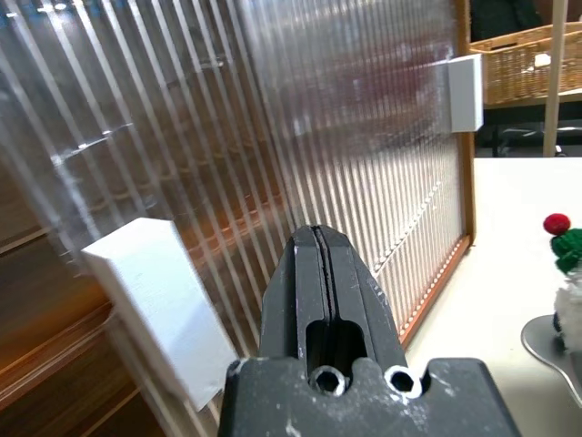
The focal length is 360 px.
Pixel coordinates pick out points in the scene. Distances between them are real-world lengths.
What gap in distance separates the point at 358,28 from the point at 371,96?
0.036 m

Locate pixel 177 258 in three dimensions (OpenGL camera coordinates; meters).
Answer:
(-0.032, -0.011, -0.100)

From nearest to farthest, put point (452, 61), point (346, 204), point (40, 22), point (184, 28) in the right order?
point (40, 22) < point (184, 28) < point (346, 204) < point (452, 61)

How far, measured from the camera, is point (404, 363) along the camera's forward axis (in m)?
0.065

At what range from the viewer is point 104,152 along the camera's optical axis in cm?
10.0

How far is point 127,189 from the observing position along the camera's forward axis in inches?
4.15

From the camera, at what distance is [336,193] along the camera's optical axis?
0.605 ft

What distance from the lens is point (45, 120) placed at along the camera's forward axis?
8.9 centimetres

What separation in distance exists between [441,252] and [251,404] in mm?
287

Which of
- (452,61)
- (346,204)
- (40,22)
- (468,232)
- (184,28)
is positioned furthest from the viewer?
(468,232)

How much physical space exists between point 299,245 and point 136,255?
0.138 ft

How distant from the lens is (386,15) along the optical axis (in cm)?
20.4

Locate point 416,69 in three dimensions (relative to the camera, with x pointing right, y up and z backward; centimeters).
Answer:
(8.4, 10.1, -23.9)

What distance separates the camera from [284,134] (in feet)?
0.503

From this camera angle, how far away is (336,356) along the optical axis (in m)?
0.075

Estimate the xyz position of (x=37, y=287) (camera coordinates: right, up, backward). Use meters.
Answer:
(-0.077, -0.021, -0.107)

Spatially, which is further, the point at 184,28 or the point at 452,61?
the point at 452,61

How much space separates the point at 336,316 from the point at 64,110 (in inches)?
3.39

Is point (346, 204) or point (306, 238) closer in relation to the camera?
point (306, 238)

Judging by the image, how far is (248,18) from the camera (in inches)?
5.17

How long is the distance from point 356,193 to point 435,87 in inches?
5.05
